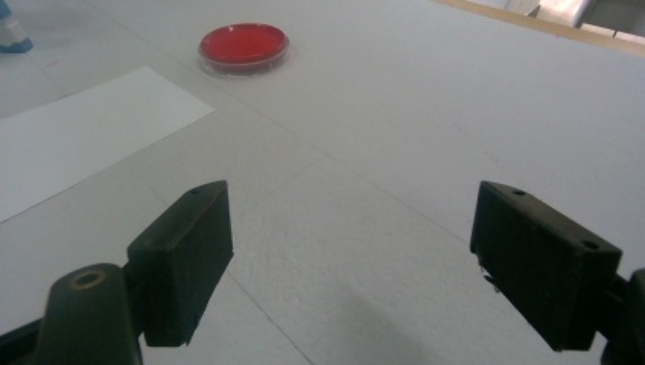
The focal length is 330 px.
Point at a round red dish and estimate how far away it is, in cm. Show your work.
Location: (242, 47)
Edge pixels: (200, 47), (286, 47)
Size in the image = 286 − 200 = 86 px
True size ≈ 7.6 cm
Distance from the camera = focal length × true size / size in the image = 330 × 7.6 / 86 = 29.2 cm
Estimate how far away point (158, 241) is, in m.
0.07
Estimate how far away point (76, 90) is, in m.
0.26
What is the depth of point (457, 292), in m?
0.15
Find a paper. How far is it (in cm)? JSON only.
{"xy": [63, 140], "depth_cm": 22.0}
